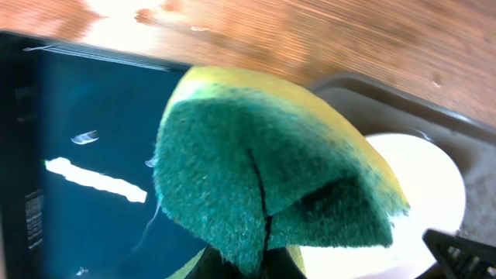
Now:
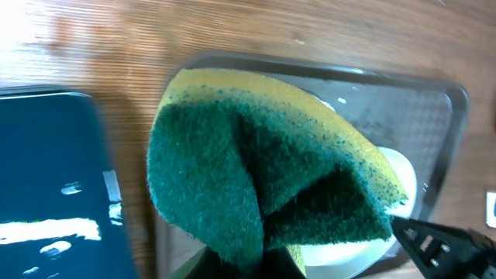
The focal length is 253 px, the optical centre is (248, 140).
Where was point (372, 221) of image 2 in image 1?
on the gripper
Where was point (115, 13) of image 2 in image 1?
[276, 20]
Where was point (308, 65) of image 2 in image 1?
[439, 111]
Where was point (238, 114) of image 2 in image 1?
moved
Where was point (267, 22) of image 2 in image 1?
[411, 58]
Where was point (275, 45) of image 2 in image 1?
[410, 82]
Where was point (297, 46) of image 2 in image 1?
[432, 89]
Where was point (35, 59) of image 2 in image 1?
[199, 44]
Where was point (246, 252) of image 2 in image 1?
moved
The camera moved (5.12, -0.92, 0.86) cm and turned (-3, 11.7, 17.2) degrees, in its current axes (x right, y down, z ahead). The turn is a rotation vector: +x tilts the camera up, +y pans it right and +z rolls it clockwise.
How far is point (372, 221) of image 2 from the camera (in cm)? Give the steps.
Same point in image 1: it moves with the camera, so can't triangulate
Estimated depth: about 6.3 cm
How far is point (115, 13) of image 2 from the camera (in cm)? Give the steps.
Same point in image 1: (276, 20)
Lens distortion: small
Corrected for the turn = (276, 20) rotated by (3, -11.7, -17.2) degrees = (185, 7)
Parallax in x = 185 - 115 = 70 px
Pixels from centre = 185 - 248 = -63 px
Depth = (focal length * move right - pixels from centre * move ahead) / parallax = (253 * 5.12 - (-63) * 0.86) / 70 = (1295.36 - (-54.18)) / 70 = 1349.54 / 70 = 19.3 cm
